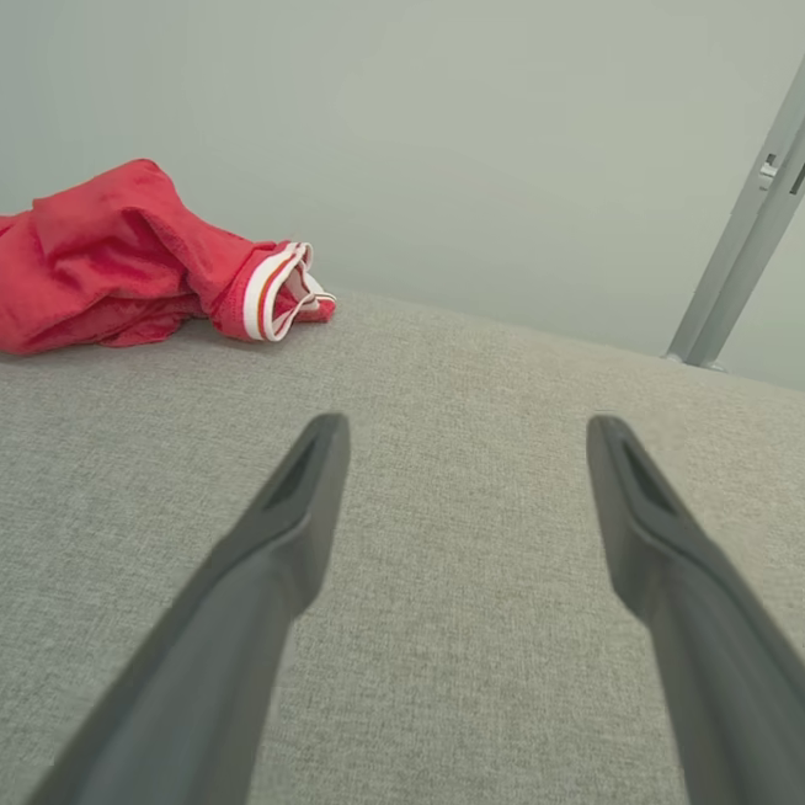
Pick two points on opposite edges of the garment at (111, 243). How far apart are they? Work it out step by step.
Real span ≈ 9.0 cm
Endpoints: (108, 170), (117, 346)
Span in the image = sqrt((117 - 108)^2 + (346 - 170)^2) = 176 px
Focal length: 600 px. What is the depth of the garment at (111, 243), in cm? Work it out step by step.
Depth = focal length * real span / span in the image = 600 * 9.0 / 176 = 30.7 cm
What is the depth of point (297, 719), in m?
0.19
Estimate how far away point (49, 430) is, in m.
0.26
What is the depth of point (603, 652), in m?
0.22
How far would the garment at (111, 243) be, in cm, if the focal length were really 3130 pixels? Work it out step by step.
Depth = focal length * real span / span in the image = 3130 * 9.0 / 176 = 160.1 cm
